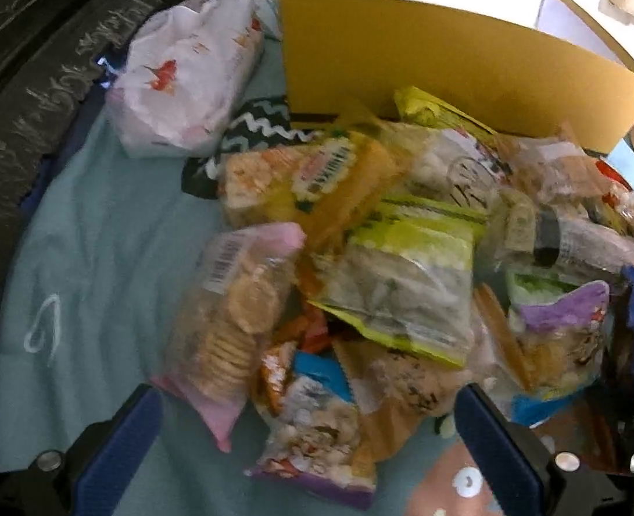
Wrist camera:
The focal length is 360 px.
Q: Would you say the yellow box at (452,60) or the white bag at (185,78) is farther from the camera? Reply in plain English.
A: The white bag, it's more distant.
Q: Which is nearest the camera out of the pale blue cloth at (104,241) and the small popcorn-like packet at (319,438)? Reply in plain English.
A: Should be the small popcorn-like packet.
Q: What depth does the camera see the pink-edged cracker pack at (232,316) at? Reply in plain English.
A: Estimated at 153 millimetres.
Q: How far into the scene is pixel (368,316), counting from the camera? Reply in plain English.
A: Somewhere near 167 millimetres.
Q: Camera distance of pixel (390,512)? Reply in plain English.
A: 157 millimetres.
Q: depth from camera for pixel (158,38)
Reply in plain English.
A: 225 millimetres.
Q: What's the distance from my viewpoint to pixel (387,360)? Reply in plain English.
A: 161 millimetres, roughly.
